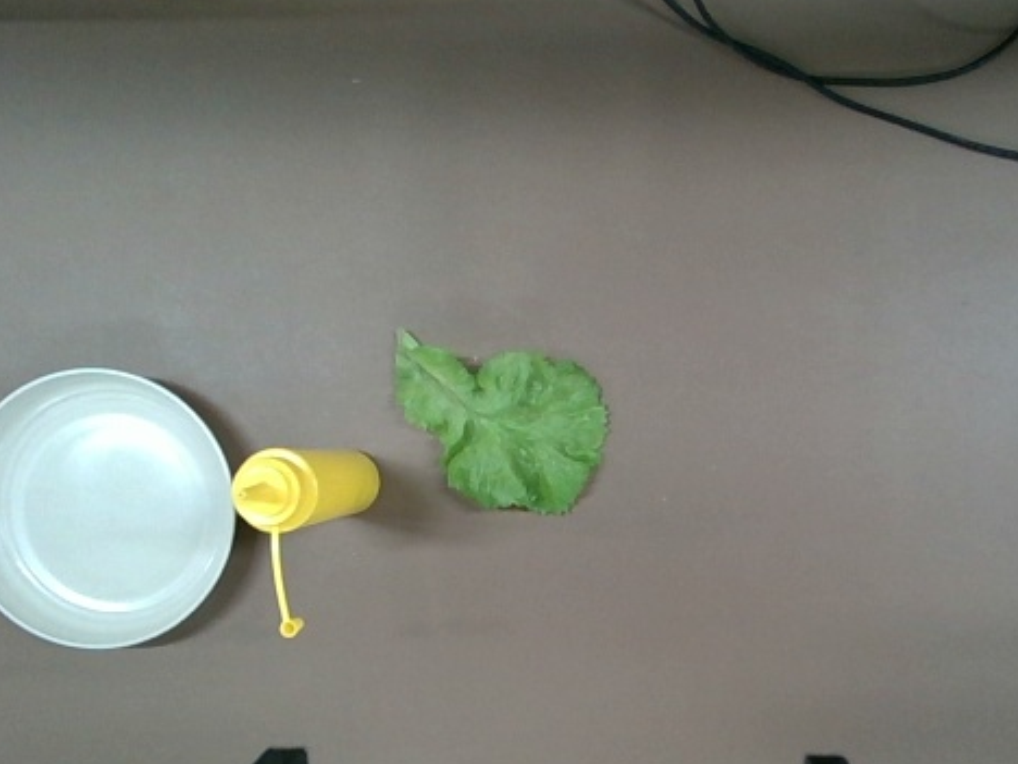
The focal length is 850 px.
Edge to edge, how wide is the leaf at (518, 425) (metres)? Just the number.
0.14

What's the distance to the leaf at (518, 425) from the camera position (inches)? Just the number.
24

